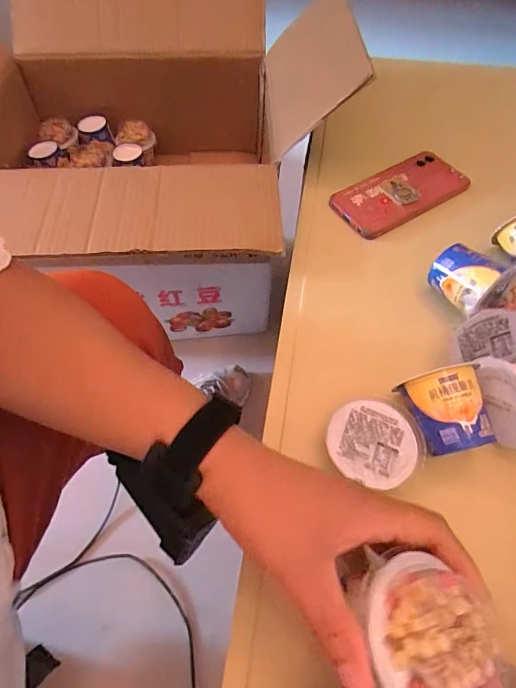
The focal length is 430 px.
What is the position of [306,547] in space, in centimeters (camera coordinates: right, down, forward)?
(2.4, 10.1, 22.6)

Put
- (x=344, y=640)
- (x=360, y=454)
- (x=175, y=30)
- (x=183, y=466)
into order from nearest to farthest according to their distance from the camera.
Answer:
(x=344, y=640)
(x=183, y=466)
(x=360, y=454)
(x=175, y=30)

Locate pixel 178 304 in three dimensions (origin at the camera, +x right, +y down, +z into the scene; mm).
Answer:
(-143, -73, 753)

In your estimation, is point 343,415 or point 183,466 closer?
point 183,466

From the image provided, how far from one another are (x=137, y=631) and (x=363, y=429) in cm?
53.0

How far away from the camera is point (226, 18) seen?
59.5 cm

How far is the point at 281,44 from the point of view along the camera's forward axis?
23.66 inches

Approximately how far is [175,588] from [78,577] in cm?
14.3

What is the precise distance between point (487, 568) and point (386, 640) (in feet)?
0.496

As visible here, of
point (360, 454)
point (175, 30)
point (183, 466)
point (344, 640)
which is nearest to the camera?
point (344, 640)

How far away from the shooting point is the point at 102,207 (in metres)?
0.487

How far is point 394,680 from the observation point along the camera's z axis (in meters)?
0.211

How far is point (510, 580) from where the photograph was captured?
0.320m

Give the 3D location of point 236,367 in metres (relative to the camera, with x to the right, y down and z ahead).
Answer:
(-0.042, 0.042, 0.811)

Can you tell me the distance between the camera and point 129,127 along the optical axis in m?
0.646

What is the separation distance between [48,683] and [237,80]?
92.4 centimetres

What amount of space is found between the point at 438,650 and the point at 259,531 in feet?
0.306

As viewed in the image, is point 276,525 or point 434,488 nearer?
point 276,525

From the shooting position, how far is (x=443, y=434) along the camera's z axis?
0.324 m

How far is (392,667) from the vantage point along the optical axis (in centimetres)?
21.2

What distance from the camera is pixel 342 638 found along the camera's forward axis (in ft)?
0.701

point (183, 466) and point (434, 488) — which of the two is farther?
point (434, 488)

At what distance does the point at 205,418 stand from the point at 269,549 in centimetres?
8.6
